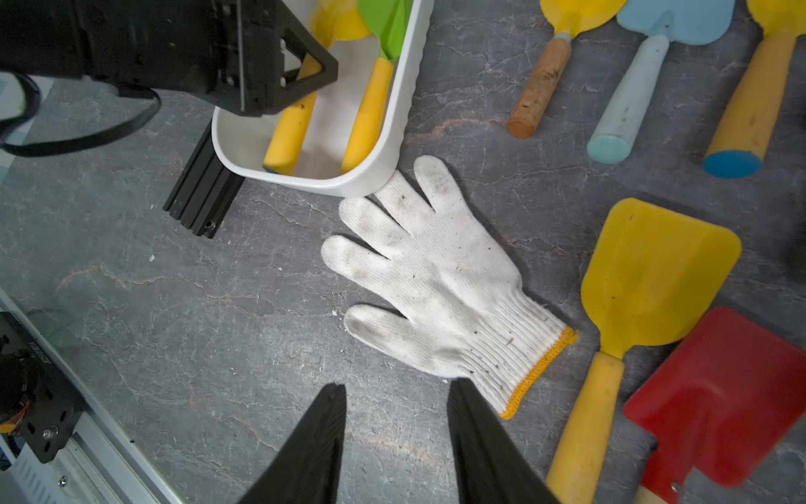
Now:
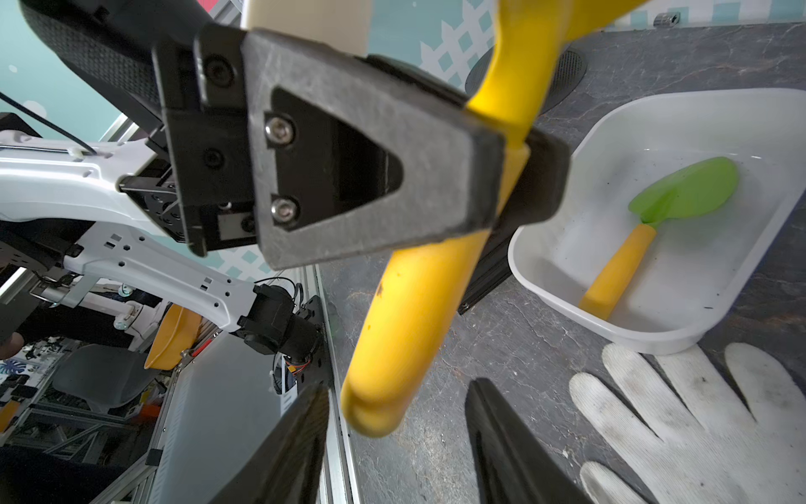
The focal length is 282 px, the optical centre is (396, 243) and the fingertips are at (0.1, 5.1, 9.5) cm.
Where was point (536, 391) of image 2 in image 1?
[301, 275]
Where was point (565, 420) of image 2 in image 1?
[328, 285]
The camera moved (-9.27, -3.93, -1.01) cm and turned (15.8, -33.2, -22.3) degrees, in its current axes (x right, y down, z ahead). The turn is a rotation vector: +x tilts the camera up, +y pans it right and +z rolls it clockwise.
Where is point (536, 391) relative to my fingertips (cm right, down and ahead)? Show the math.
Match in image 1: (301, 275)
Lens distortion: small
Corrected for the turn = (301, 275) rotated by (-15.8, 33.2, 22.3) degrees = (444, 348)
Disparity in x = 444 − 536 = -92 px
Pixels from centre = 444 − 396 = 48 px
Depth = (focal length × move right − pixels from centre × move ahead) / disparity = (282 × (-9.27) − 48 × (-1.01)) / (-92) = (-2614.14 − (-48.48)) / (-92) = -2565.66 / (-92) = 27.9 cm
Right of the camera ≈ 13.8 cm
Down from the camera ≈ 13.6 cm
Offset = (right, down, depth) − fingertips = (13.8, 13.6, 27.9) − (0.1, 5.1, 9.5) = (13.7, 8.5, 18.4) cm
Between the fingers? no
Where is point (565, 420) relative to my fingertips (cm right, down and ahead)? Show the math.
Match in image 1: (328, 285)
Lens distortion: small
Corrected for the turn = (328, 285) rotated by (-15.8, 33.2, 22.3) degrees = (465, 373)
Disparity in x = 465 − 565 = -100 px
Pixels from centre = 465 − 396 = 69 px
Depth = (focal length × move right − pixels from centre × move ahead) / disparity = (282 × (-9.27) − 69 × (-1.01)) / (-100) = (-2614.14 − (-69.69)) / (-100) = -2544.45 / (-100) = 25.4 cm
Right of the camera ≈ 15.3 cm
Down from the camera ≈ 14.9 cm
Offset = (right, down, depth) − fingertips = (15.3, 14.9, 25.4) − (0.1, 5.1, 9.5) = (15.2, 9.8, 15.9) cm
Between the fingers? no
